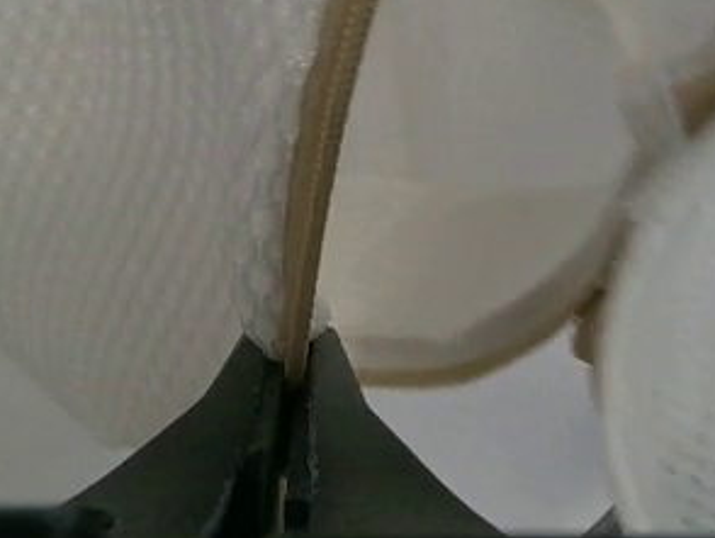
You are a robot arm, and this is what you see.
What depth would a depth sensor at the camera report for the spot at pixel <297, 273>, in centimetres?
The camera depth at the spot at pixel <297, 273> is 12.5 centimeters.
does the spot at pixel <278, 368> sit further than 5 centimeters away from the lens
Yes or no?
Yes
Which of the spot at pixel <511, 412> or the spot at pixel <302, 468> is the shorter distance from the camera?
Between the spot at pixel <511, 412> and the spot at pixel <302, 468>, the one that comes first in depth is the spot at pixel <302, 468>.
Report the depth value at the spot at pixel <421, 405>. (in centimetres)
The image puts the spot at pixel <421, 405> at a depth of 37.1 centimeters.
